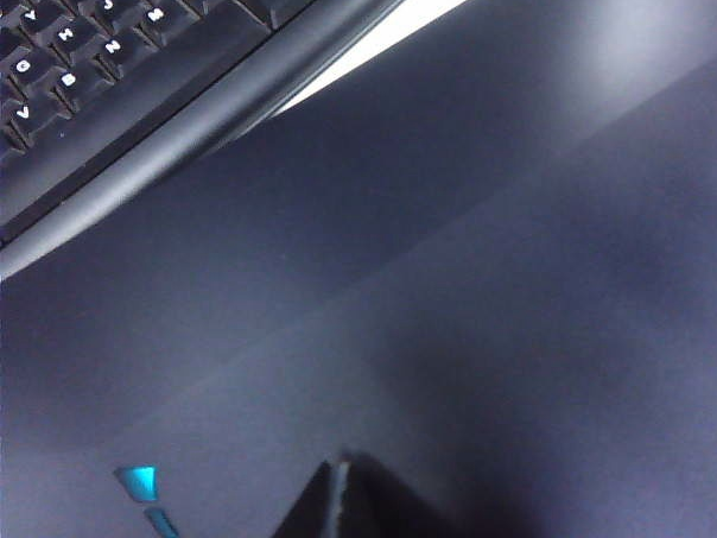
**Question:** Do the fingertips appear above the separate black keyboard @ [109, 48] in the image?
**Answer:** no

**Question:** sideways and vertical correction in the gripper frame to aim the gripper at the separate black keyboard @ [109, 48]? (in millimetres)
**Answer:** left by 89 millimetres and up by 51 millimetres

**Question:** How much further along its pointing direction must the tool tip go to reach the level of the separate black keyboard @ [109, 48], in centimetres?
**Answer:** about 13.3 centimetres

